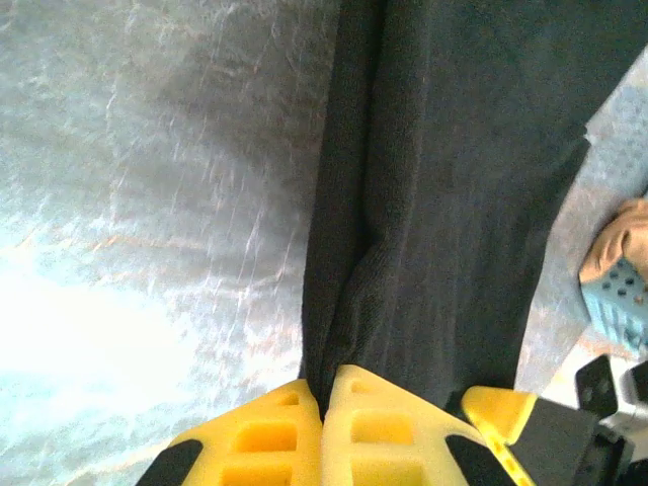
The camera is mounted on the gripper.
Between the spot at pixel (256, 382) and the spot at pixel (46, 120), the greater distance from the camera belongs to the spot at pixel (256, 382).
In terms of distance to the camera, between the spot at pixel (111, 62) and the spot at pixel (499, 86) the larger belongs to the spot at pixel (499, 86).
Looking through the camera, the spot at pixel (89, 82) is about 11.7 cm away.
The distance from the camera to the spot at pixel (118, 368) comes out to 16.2 cm.
